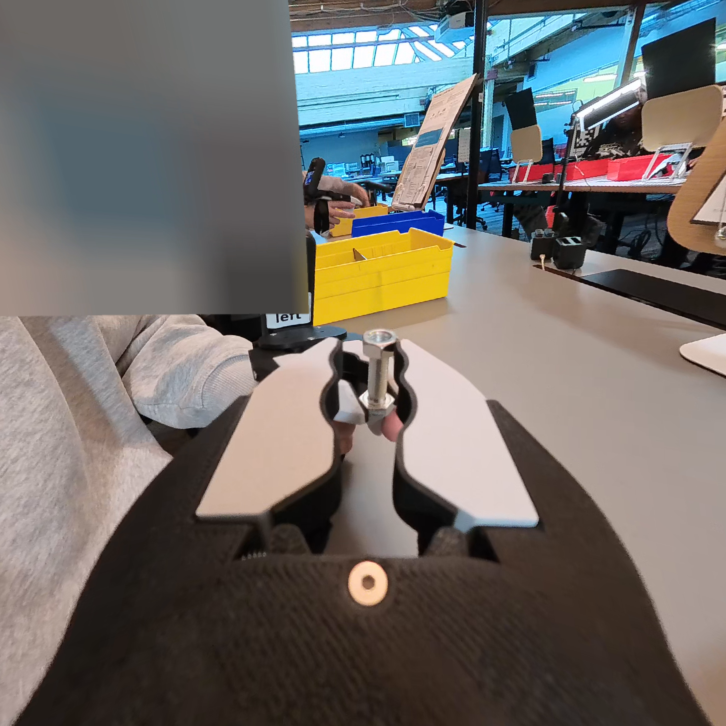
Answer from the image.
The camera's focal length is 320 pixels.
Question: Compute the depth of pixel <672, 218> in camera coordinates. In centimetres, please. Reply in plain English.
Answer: As far as I can tell, pixel <672, 218> is 34.3 centimeters from the camera.

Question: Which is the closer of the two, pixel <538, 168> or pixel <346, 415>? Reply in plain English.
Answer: Of pixel <538, 168> and pixel <346, 415>, the shallower in depth is pixel <346, 415>.

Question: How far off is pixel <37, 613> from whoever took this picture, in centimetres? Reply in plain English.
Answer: The camera depth at pixel <37, 613> is 17.5 centimeters.

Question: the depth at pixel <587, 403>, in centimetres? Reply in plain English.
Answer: From where the picture was taken, pixel <587, 403> is about 32.4 centimeters away.

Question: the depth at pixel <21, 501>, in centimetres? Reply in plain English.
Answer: The estimated depth of pixel <21, 501> from the camera is 18.9 centimeters.

